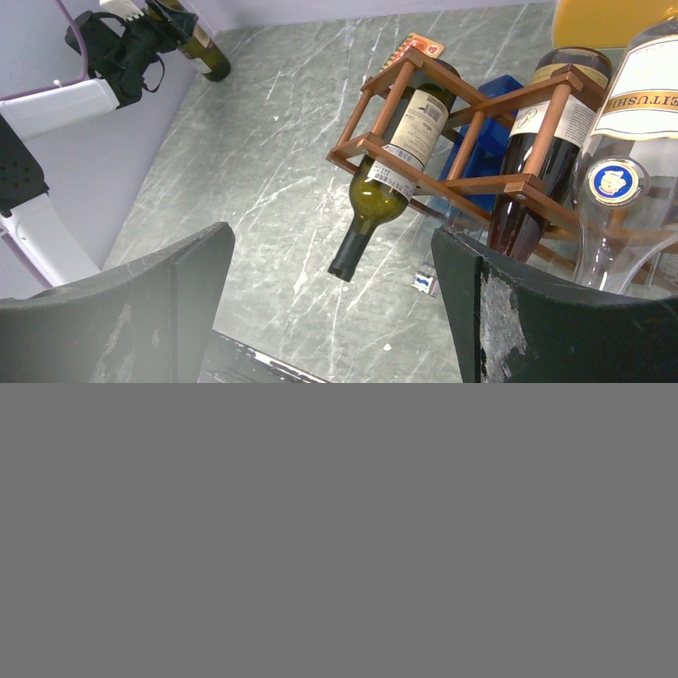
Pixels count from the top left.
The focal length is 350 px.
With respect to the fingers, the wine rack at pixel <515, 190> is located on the right.
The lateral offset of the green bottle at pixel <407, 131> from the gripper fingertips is 0.08 m to the right.
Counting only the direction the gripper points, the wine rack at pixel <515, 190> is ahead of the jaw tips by 0.10 m.
